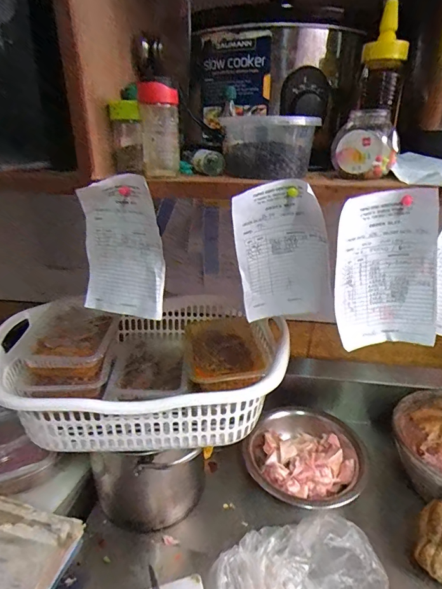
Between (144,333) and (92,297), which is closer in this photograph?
(92,297)

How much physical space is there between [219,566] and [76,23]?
2.447 ft

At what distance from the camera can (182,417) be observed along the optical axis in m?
0.53

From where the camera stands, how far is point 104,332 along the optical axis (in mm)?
633

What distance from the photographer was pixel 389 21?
1.402ft

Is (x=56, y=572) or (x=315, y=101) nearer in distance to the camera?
(x=315, y=101)

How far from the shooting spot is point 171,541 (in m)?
0.64

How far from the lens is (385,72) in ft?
1.42

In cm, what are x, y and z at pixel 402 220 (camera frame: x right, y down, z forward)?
(18.6, -7.6, 37.8)

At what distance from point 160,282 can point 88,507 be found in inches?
19.76

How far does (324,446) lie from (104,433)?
48.2cm

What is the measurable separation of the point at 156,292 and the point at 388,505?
27.32 inches

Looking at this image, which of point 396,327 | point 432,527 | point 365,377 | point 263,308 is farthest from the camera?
point 365,377

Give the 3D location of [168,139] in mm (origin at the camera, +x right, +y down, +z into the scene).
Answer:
(-57, -170, 406)

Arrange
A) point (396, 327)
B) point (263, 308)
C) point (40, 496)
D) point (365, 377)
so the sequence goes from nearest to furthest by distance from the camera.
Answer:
point (396, 327) → point (263, 308) → point (40, 496) → point (365, 377)

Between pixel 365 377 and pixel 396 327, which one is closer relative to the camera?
pixel 396 327

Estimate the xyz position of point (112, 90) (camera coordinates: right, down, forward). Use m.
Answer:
(-0.136, -0.256, 0.465)

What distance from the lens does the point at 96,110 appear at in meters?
0.42

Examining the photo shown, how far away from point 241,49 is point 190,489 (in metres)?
0.70

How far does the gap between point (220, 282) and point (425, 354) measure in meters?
0.52

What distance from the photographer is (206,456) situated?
79.9 cm

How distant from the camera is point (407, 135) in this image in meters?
0.52

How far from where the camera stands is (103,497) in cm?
67.8
